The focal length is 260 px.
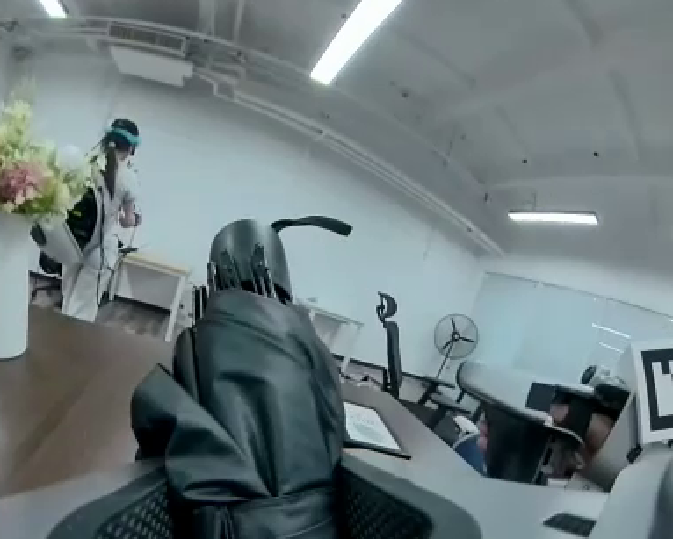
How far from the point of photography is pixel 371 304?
4055 millimetres

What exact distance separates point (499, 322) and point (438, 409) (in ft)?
13.75

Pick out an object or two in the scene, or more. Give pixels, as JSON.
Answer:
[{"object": "umbrella", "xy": [250, 387]}]

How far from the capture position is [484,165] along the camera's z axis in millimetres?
4199

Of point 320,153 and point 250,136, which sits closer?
point 250,136

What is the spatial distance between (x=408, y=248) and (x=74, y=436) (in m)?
4.41

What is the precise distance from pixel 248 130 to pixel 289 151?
1.833 feet

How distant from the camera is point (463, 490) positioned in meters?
0.40

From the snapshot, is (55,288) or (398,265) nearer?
(55,288)

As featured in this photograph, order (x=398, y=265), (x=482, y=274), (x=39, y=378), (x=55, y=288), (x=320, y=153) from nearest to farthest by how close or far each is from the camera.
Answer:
(x=39, y=378), (x=55, y=288), (x=320, y=153), (x=398, y=265), (x=482, y=274)

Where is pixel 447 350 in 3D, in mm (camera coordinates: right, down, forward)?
(2077, 1394, 4816)

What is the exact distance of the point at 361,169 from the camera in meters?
3.82

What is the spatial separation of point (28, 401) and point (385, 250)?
4.12 meters

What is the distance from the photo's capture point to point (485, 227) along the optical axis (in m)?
4.87

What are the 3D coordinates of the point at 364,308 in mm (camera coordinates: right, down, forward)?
(423, 558, 3997)

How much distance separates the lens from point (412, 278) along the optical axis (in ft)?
14.44

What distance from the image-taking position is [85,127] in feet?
6.99

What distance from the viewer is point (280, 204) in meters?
3.31
